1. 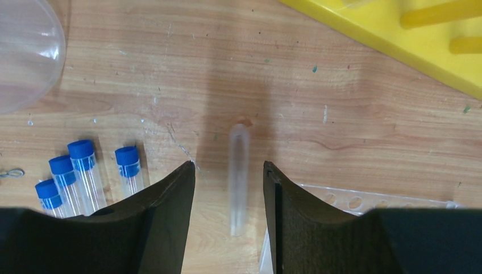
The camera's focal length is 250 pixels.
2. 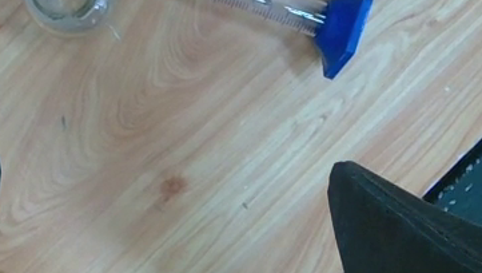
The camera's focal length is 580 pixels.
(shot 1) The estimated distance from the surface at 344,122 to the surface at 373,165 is 1.5 in.
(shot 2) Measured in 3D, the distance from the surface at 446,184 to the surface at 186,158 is 6.5 in.
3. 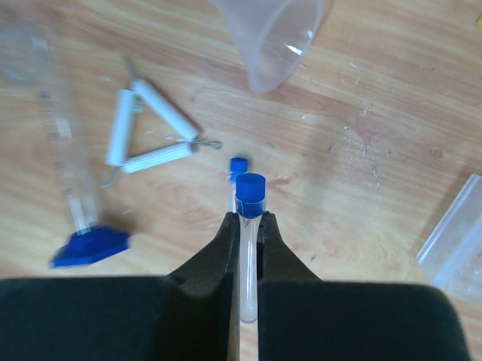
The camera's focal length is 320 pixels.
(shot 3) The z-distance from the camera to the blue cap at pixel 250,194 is 5.2 in.
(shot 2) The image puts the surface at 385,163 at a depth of 14.6 in.
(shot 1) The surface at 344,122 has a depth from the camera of 6.1 in.
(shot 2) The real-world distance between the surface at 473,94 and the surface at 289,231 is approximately 5.6 in.
